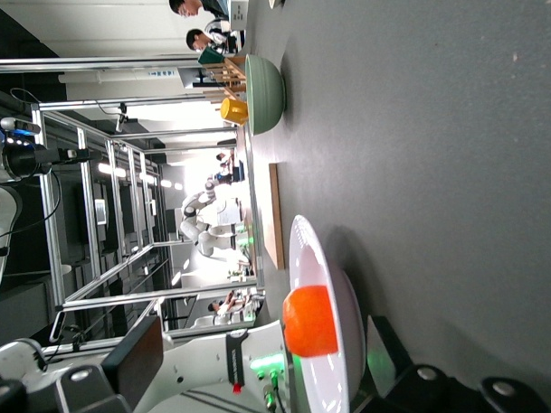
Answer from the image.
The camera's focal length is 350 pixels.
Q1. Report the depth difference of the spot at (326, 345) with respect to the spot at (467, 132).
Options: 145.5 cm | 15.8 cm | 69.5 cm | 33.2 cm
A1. 15.8 cm

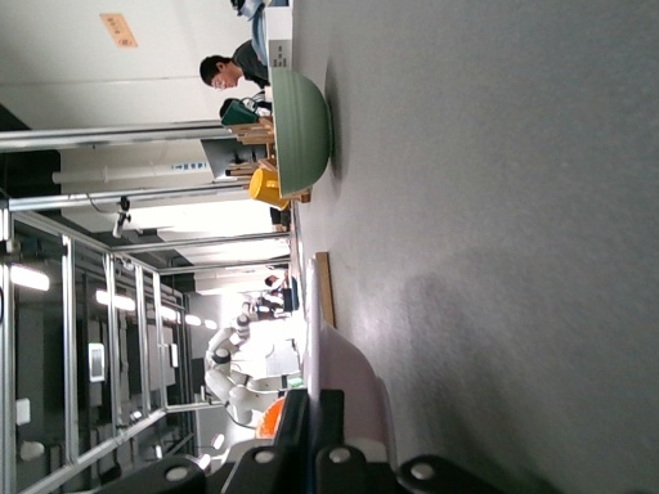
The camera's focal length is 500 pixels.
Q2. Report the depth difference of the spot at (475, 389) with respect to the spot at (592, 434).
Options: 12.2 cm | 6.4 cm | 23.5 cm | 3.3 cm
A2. 6.4 cm

